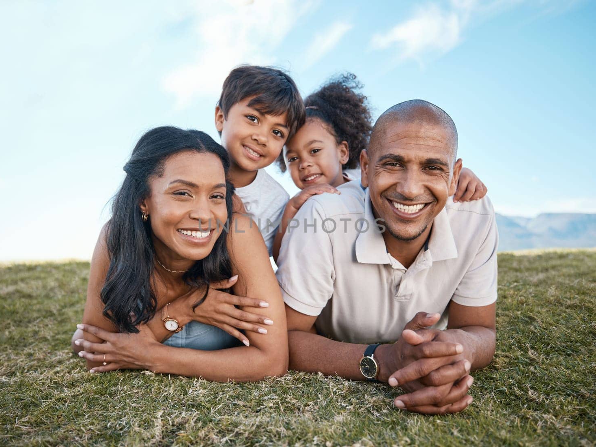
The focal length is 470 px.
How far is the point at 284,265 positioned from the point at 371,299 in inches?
29.3

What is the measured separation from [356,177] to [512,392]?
10.4 feet

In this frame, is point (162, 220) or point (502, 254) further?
point (502, 254)

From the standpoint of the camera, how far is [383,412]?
2723 mm

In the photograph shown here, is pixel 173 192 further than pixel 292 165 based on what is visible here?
No

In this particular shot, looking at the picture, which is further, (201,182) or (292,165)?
(292,165)

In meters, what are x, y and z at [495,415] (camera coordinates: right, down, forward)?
(1.11, 1.08, 2.63)

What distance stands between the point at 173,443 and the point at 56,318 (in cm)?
418

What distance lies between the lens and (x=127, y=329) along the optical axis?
3.49 meters

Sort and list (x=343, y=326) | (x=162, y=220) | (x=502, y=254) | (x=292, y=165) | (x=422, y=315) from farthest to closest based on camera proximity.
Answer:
(x=502, y=254)
(x=292, y=165)
(x=343, y=326)
(x=162, y=220)
(x=422, y=315)

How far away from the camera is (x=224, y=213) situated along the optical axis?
11.4ft

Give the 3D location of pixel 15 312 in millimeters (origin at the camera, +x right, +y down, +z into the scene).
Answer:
(-3679, 1153, 5996)

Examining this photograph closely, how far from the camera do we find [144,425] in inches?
101

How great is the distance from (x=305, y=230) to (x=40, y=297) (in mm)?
5032

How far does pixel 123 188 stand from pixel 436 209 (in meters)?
2.40

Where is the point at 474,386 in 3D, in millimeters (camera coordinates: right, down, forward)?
(1180, 1091, 3139)

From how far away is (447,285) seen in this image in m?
3.73

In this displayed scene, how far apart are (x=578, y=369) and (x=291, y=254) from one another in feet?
7.02

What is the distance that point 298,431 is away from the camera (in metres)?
2.41

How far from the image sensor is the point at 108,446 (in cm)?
240

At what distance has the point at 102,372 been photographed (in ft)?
11.6

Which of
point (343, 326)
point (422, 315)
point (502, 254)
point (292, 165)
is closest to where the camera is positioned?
point (422, 315)

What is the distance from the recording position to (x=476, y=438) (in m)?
2.35
